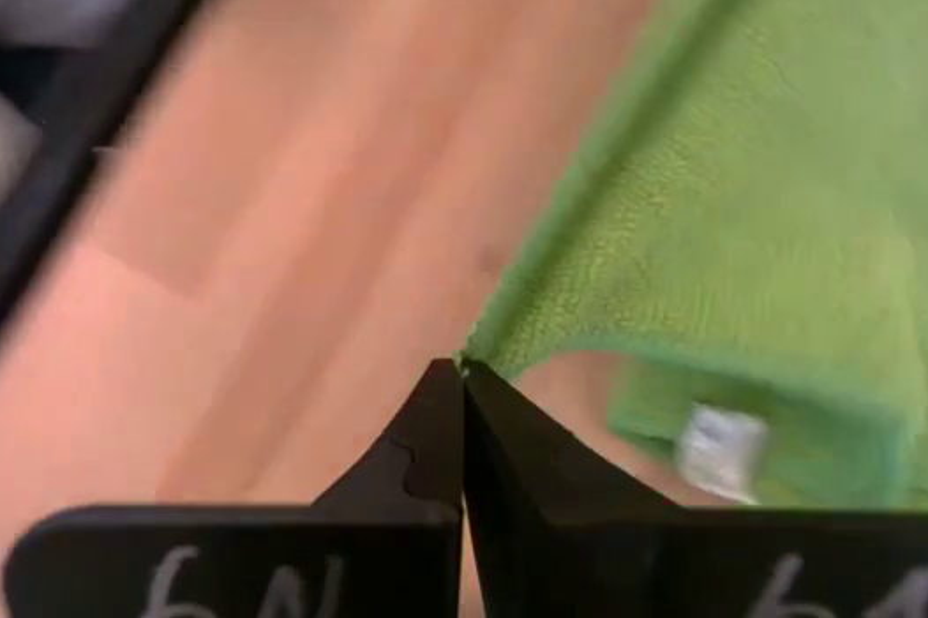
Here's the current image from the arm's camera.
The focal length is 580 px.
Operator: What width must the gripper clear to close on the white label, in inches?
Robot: 0.8 inches
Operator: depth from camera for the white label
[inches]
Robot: 6.0 inches
